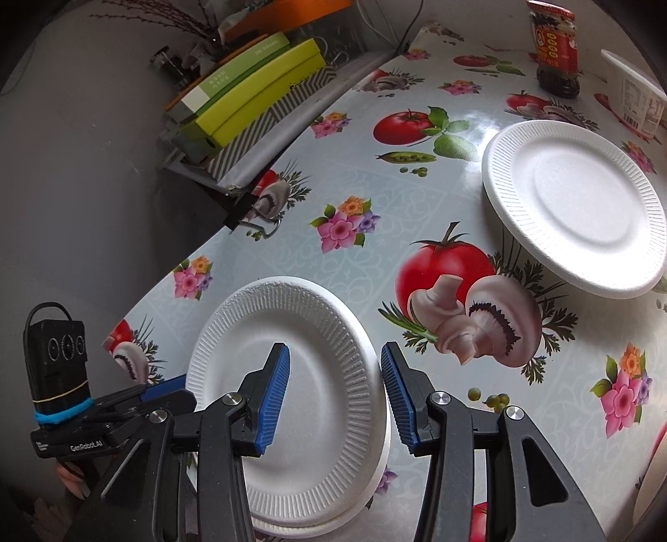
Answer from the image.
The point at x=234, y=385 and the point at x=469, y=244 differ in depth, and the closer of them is the point at x=469, y=244.
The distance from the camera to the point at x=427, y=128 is 21.4 centimetres.
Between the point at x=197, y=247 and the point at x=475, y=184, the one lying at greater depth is the point at x=197, y=247.
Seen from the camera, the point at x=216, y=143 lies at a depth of 33.7 centimetres.
